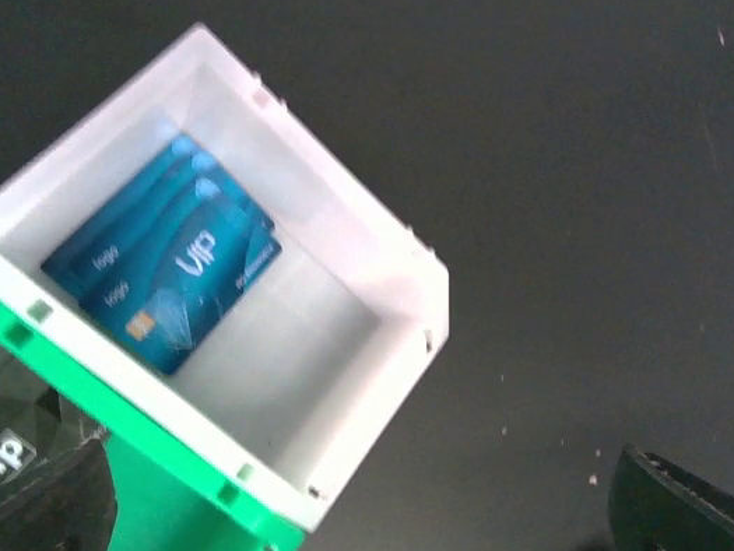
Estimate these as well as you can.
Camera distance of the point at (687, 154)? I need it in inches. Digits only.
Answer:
17
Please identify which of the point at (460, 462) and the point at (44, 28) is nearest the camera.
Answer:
point at (44, 28)
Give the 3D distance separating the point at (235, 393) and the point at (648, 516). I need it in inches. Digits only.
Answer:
9
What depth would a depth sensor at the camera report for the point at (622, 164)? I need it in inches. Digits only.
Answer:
16
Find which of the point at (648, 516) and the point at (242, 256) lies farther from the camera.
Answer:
point at (242, 256)
